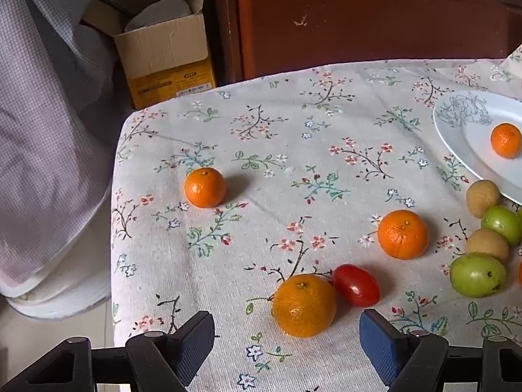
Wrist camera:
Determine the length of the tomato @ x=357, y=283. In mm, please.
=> 31 millimetres
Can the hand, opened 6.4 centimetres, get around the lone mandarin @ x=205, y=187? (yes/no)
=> yes
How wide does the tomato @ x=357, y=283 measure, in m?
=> 0.020 metres
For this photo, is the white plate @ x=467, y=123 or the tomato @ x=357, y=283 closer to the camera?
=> the tomato
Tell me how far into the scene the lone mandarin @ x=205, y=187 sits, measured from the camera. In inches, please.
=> 9.5 inches
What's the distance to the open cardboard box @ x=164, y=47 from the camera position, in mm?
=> 413 millimetres
